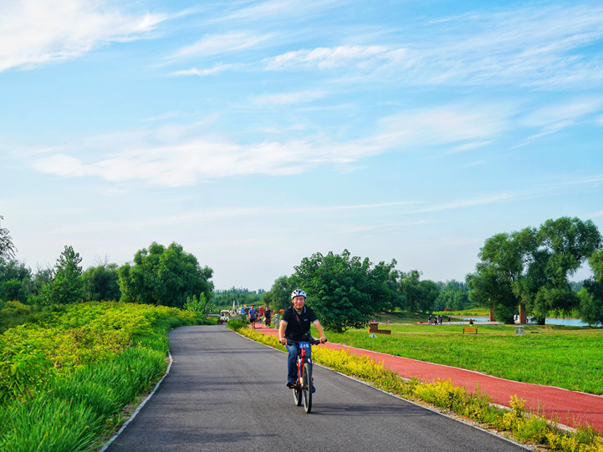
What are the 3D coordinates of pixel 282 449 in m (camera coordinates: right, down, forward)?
(-0.24, 2.81, 6.73)

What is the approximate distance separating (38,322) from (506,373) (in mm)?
35334

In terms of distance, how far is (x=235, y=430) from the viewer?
7.82m

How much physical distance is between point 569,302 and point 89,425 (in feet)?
207

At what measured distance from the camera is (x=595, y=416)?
357 inches

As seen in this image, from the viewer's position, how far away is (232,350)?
23469 millimetres

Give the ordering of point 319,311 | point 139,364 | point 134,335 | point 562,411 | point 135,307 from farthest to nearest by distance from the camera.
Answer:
point 135,307
point 319,311
point 134,335
point 139,364
point 562,411

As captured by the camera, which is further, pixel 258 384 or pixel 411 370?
pixel 411 370

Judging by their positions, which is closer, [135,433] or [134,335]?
[135,433]

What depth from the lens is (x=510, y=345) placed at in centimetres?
2753

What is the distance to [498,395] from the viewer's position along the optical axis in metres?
11.0

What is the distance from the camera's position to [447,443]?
7105mm

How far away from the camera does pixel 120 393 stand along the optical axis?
972 cm

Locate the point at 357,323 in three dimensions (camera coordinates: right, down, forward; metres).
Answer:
(3.18, 5.56, 30.42)

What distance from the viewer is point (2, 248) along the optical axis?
60785mm

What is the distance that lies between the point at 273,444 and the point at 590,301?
60.3m

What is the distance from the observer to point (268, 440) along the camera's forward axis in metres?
7.21

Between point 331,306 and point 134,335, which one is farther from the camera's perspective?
point 331,306

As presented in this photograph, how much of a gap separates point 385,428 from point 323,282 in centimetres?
2200

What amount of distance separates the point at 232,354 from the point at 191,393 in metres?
10.1

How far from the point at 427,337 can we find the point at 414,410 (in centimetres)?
2565

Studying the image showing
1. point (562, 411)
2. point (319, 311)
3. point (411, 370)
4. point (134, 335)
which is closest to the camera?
point (562, 411)

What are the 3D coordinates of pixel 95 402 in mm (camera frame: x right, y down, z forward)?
(-3144, 2700, 8248)
